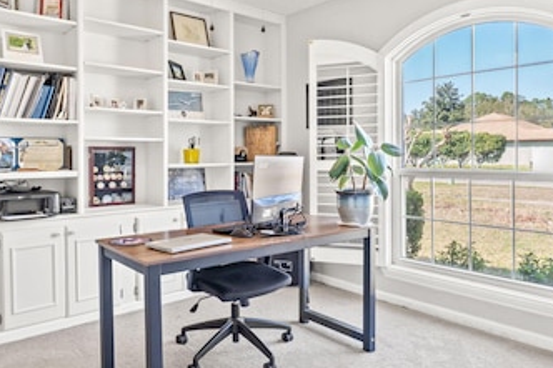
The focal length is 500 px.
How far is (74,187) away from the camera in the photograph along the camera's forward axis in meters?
3.63

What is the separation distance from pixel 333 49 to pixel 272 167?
1941 millimetres

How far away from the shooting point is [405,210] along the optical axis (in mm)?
4035

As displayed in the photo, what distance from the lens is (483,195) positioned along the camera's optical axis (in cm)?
357

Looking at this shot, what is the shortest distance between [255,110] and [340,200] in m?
2.01

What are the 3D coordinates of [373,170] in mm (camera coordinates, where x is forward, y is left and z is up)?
(3212, -614, 90)

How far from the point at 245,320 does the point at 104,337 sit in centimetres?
88

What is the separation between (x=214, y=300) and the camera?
13.3 ft

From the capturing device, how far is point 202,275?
9.85 feet

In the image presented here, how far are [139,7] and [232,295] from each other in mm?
2635

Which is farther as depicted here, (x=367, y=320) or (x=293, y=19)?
(x=293, y=19)

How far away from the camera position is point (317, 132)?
447 cm

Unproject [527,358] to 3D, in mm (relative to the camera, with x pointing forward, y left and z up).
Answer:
(3003, -1428, -992)

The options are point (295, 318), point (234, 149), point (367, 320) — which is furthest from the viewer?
point (234, 149)

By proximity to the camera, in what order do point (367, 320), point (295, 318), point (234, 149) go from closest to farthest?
point (367, 320), point (295, 318), point (234, 149)

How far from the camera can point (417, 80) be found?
391 centimetres

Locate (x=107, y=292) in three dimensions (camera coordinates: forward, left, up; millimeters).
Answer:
(2586, 870, -551)

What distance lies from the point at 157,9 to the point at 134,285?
7.24ft

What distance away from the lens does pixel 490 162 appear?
3506 mm

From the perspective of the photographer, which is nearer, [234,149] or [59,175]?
[59,175]

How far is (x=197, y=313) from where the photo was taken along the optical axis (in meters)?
3.77

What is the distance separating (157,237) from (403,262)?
213cm
